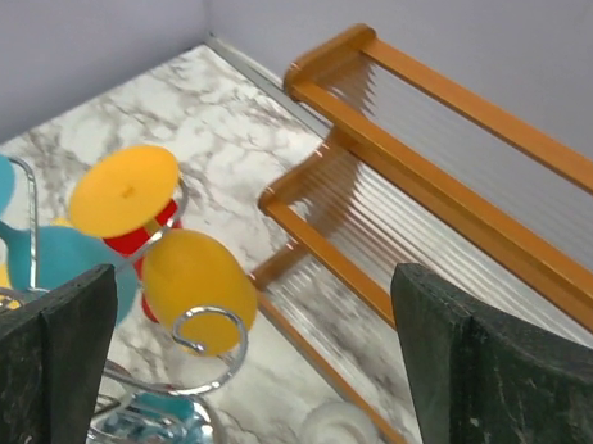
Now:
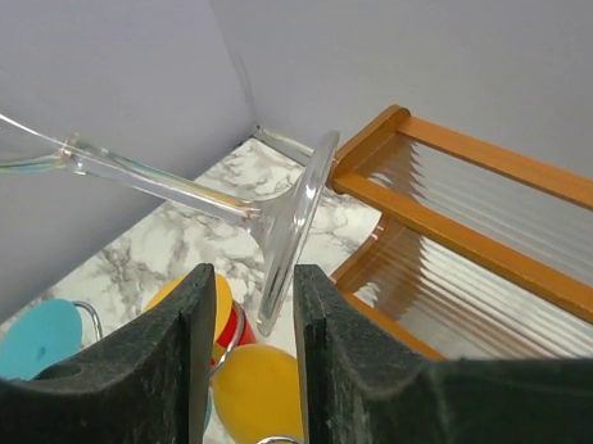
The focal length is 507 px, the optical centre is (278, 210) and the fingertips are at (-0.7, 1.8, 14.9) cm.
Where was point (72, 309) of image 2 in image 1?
[7, 165]
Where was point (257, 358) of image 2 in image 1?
[193, 243]
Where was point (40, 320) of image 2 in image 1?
out of view
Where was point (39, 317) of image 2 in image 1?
out of view
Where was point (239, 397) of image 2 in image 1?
[172, 278]
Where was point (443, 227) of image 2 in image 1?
[390, 146]
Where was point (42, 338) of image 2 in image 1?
out of view
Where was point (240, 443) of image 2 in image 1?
[166, 321]
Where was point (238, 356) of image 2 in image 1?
[174, 238]
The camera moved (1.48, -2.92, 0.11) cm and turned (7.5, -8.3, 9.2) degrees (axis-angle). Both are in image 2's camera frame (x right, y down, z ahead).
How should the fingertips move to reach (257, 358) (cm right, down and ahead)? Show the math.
In image 1: (193, 243)
Lens distortion: small
Without the rotation = (193, 243) rotated by (-7.5, 8.3, -9.2) degrees = (278, 317)
Parallax in y = 317 - 358 = -41 px
Pixels from centre = 317 - 210 = 107 px
Depth = (focal length * move down - pixels from centre * move ahead) / parallax = (507 * (-2.92) - 107 * 0.11) / (-41) = (-1480.44 - 11.77) / (-41) = -1492.21 / (-41) = 36.4 cm
Right of the camera = (x - centre x) * depth / focal length = (257 - 278) * 36.4 / 507 = -1.5 cm
Down from the camera = (y - centre y) * depth / focal length = (358 - 210) * 36.4 / 507 = 10.6 cm
Offset = (right, down, depth) - fingertips = (-1.5, 10.6, 36.4) - (-0.7, 1.8, 14.9) = (-0.8, 8.8, 21.5) cm
If I closed now, would that point be between the fingertips? no
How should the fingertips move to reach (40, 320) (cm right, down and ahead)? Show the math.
In image 1: out of view, so can't triangulate
Depth ≈ 34.9 cm
Right of the camera = (x - centre x) * depth / focal length = (40 - 278) * 34.9 / 507 = -16.4 cm
Down from the camera = (y - centre y) * depth / focal length = (320 - 210) * 34.9 / 507 = 7.6 cm
Offset = (right, down, depth) - fingertips = (-16.4, 7.6, 34.9) - (-0.7, 1.8, 14.9) = (-15.7, 5.8, 20.0) cm
If I closed now, would that point be between the fingertips? no
